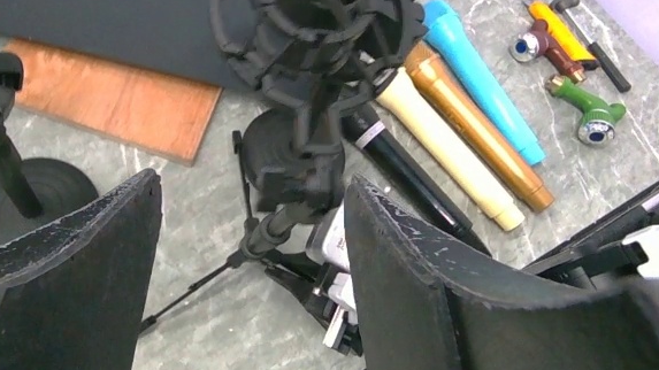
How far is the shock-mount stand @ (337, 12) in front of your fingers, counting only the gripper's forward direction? 5.8 inches
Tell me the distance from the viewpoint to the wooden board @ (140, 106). 19.7 inches
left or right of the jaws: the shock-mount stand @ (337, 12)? right
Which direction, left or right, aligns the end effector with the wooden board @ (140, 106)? left
